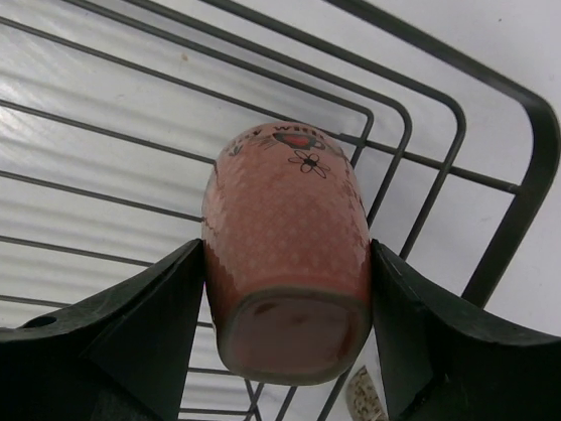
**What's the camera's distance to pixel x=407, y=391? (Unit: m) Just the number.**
0.093

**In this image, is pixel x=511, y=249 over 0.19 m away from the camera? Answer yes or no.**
No

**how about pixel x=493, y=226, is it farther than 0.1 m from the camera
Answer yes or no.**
Yes

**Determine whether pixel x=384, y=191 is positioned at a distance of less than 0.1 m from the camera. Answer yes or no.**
No

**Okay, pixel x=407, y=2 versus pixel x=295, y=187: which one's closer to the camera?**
pixel x=295, y=187

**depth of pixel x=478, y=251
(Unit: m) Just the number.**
0.275

